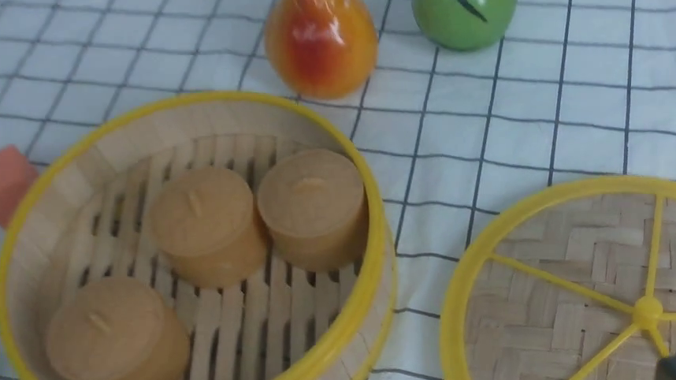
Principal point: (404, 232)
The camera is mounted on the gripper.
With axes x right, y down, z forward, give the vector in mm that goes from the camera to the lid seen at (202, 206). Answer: (-117, -14, 415)
